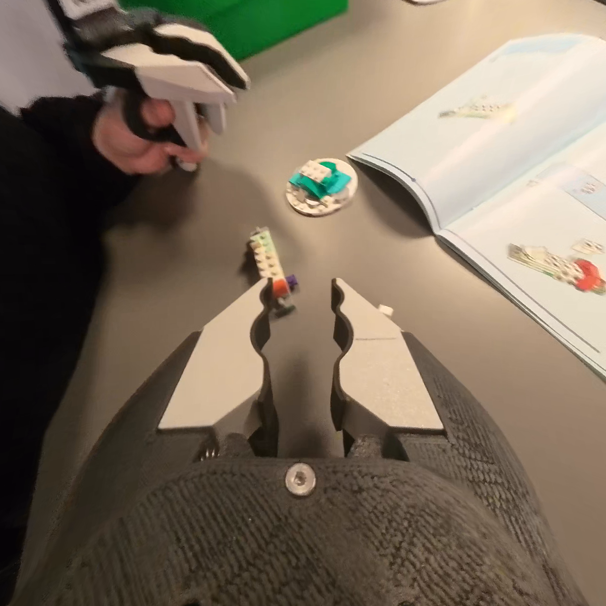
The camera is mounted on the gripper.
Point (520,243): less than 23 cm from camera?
yes
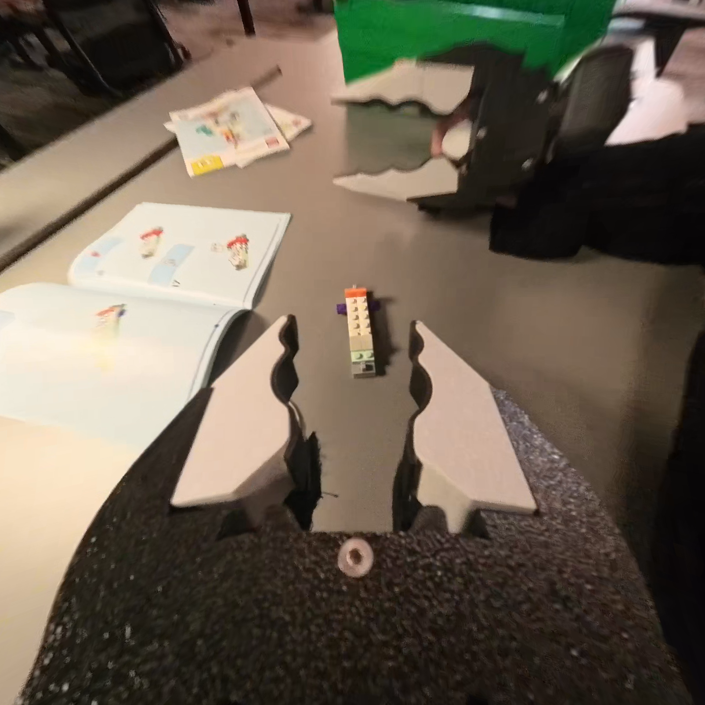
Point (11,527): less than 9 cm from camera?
no
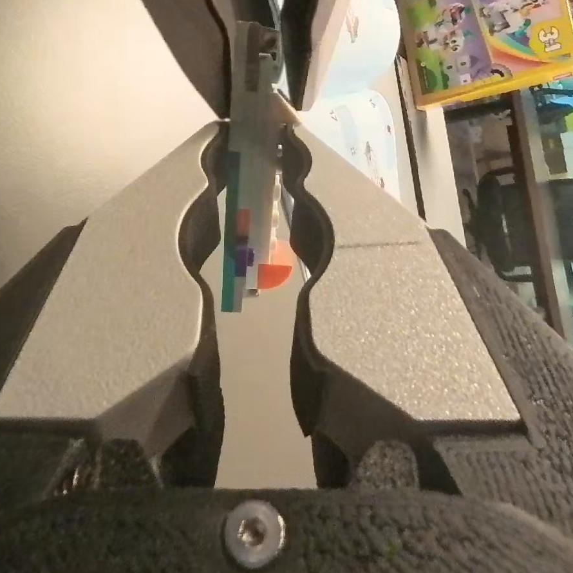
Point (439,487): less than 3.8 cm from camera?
no
